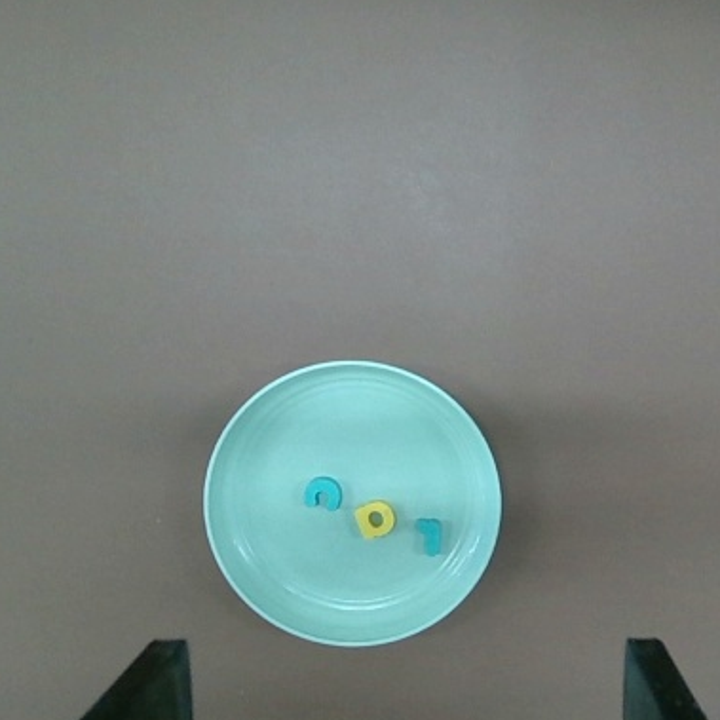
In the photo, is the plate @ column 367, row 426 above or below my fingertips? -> above
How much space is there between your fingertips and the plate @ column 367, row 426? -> 34.7 cm
